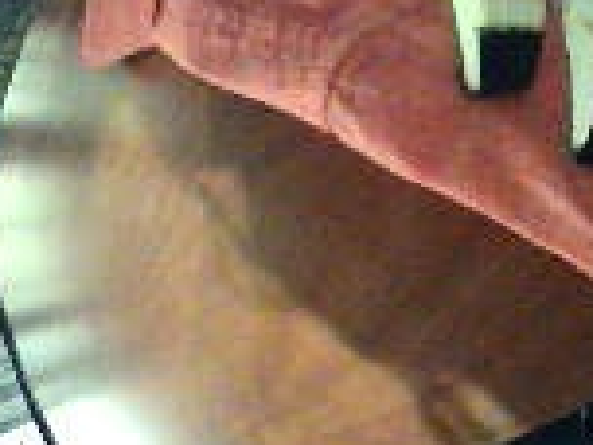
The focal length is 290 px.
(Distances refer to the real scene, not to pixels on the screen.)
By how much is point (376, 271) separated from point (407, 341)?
21 mm

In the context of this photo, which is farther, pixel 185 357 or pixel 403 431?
pixel 185 357

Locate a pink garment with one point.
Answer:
(392, 64)

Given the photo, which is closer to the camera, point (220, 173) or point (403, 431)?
point (403, 431)

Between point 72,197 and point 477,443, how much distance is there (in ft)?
0.78

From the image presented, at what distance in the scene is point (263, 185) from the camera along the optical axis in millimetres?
94

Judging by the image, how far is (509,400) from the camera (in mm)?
56

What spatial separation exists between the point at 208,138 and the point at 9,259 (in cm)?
39.5

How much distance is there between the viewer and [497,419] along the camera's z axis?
0.183ft

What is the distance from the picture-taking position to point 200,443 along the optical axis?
0.11 meters

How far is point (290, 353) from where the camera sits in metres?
0.09

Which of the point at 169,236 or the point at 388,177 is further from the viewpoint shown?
the point at 169,236

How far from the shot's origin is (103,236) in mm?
144

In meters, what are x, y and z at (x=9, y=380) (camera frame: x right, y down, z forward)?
(-0.931, 0.415, 0.575)

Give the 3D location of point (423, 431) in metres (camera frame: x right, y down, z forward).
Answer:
(0.038, 0.056, 0.064)

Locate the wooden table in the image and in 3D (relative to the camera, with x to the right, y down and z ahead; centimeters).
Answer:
(275,318), at (-0.7, 3.0, 9.0)

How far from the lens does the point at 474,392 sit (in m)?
0.06

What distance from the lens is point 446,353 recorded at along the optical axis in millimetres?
65

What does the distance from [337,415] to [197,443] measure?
0.08 meters
